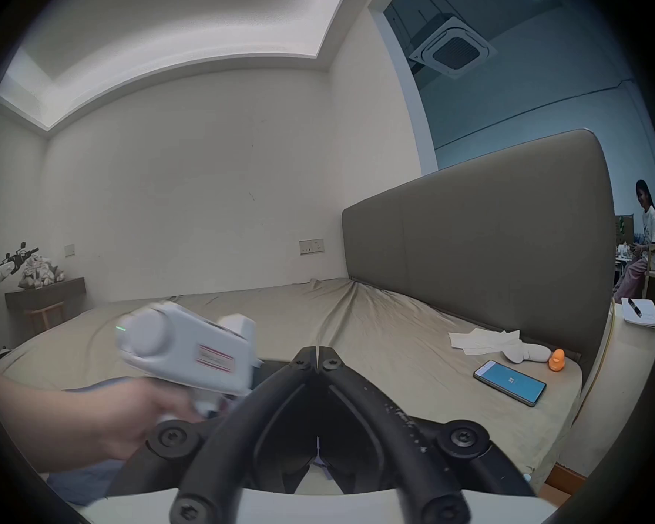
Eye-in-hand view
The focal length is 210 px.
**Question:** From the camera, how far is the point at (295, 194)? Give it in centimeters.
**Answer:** The point at (295, 194) sits about 143.8cm away.

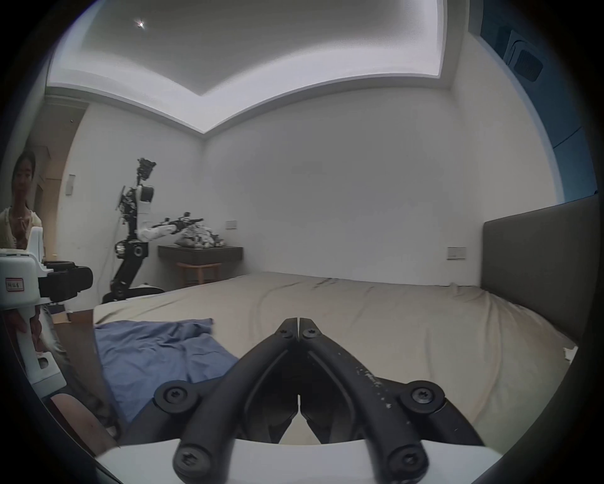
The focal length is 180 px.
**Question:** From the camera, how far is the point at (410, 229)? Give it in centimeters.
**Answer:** The point at (410, 229) sits about 120.2cm away.

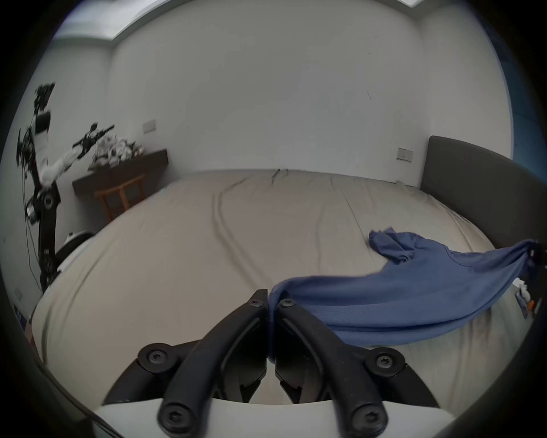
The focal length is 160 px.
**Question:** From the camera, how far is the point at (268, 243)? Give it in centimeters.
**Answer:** The point at (268, 243) sits about 42.9cm away.

